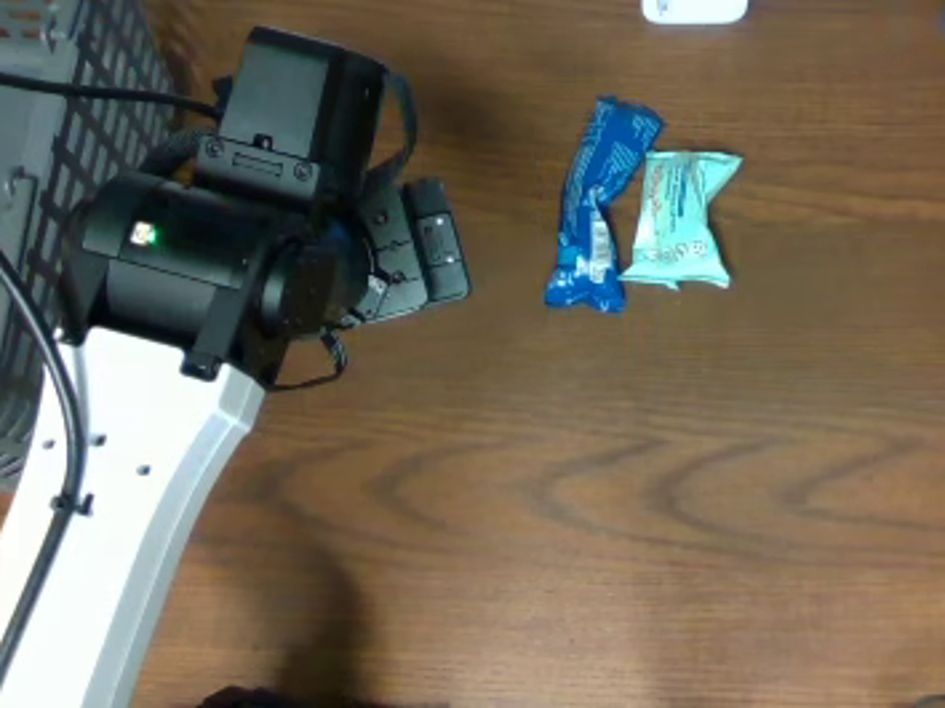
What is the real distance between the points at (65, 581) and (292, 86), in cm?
20.3
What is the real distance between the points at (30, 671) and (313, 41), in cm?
25.1
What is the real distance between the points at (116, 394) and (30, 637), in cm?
8.2
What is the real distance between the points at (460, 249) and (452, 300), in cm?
2.7
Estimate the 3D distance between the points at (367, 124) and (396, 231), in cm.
9.8
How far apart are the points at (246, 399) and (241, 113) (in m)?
0.119
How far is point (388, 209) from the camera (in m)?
0.611
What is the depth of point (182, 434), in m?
0.417
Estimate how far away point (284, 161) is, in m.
0.487
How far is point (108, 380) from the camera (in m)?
0.418
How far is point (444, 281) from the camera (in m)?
0.632
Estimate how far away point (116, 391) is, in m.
0.417
